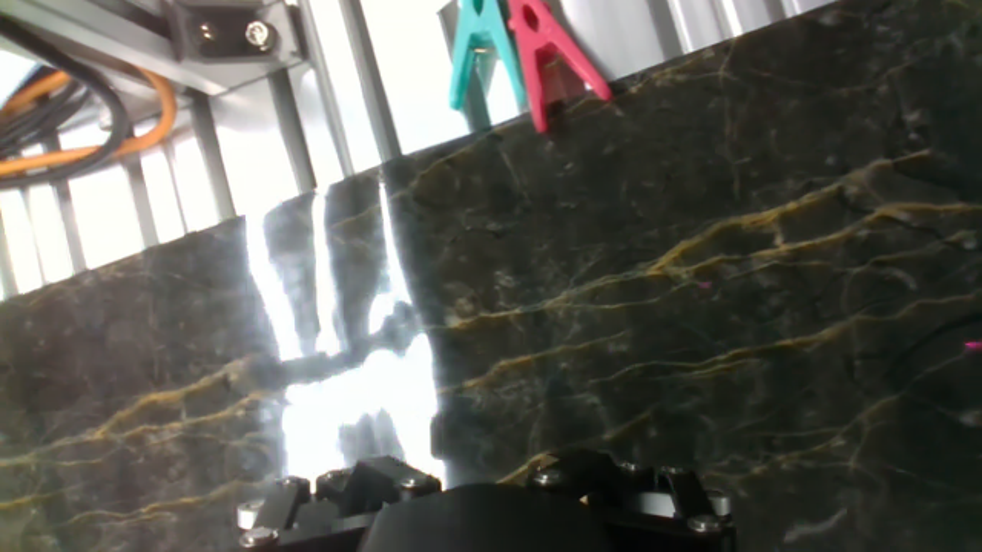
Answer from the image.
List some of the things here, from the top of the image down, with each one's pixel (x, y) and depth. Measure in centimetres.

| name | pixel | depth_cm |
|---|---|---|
| teal plastic clothespin | [481, 23] | 26.6 |
| red plastic clothespin | [539, 37] | 26.0 |

